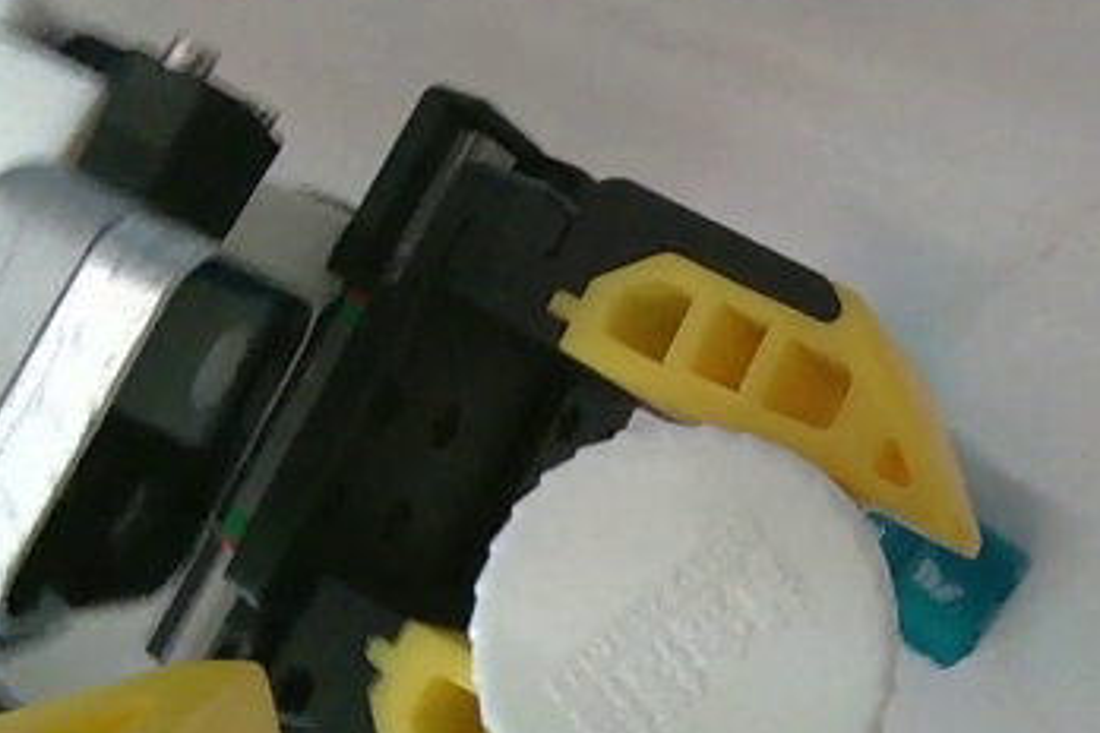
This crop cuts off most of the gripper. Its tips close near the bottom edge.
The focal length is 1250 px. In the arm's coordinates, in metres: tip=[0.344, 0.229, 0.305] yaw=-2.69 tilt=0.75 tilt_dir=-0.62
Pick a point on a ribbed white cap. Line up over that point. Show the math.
Ribbed white cap: at (681, 655)
Spot straight below the gripper: (838, 686)
Gap right in the image ≈ -0.013 m
Gap up in the image ≈ 0.003 m
Image right, in the arm's axes = (cos(yaw), sin(yaw)) = (cos(-2.69), sin(-2.69)) = (-0.900, -0.436)
Image up, in the arm's axes = (-sin(yaw), cos(yaw)) = (0.436, -0.900)
Move = gap right × image right + gap up × image up = -0.013 × (-0.900, -0.436) + 0.003 × (0.436, -0.900) = (0.013, 0.003) m
Goal = tip + move = (0.344, 0.229) + (0.013, 0.003) = (0.357, 0.232) m
Length of the move = √(0.013² + 0.003²) = 0.013 m
Lined up before moving (within 0.02 m)? 0.013 < 0.02, so yes
